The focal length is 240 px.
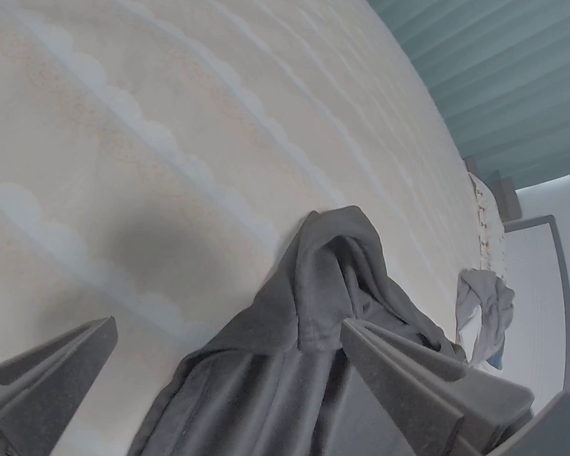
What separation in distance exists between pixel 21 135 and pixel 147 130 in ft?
0.218

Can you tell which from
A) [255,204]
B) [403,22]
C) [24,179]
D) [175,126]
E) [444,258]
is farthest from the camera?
[403,22]

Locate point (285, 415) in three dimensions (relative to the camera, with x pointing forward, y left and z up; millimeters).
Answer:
(140, -6, -122)

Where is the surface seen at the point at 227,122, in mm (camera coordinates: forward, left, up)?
(151, 37, 71)

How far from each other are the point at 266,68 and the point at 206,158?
116 mm

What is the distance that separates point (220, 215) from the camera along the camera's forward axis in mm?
139

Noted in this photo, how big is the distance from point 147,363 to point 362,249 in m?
0.144

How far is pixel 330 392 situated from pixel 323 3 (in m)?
0.564

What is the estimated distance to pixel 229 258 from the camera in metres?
0.139

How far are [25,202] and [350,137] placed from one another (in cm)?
28.6

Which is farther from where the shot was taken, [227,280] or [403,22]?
[403,22]

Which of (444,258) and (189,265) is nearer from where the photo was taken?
(189,265)

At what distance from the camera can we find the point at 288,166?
185 millimetres

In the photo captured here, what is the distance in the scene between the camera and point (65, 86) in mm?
80

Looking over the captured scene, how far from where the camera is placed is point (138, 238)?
10.5cm

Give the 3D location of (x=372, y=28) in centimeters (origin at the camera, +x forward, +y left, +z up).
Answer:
(56.1, -28.0, 54.7)

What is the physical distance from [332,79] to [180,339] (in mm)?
307

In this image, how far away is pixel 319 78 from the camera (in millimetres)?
248

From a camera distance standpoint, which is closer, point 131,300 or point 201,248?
point 131,300

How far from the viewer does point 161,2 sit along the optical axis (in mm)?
125

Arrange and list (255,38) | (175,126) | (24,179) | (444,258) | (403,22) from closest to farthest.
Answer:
(24,179) < (175,126) < (255,38) < (444,258) < (403,22)

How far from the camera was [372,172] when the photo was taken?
0.283 meters

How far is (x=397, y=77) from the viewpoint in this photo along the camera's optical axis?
0.537 meters
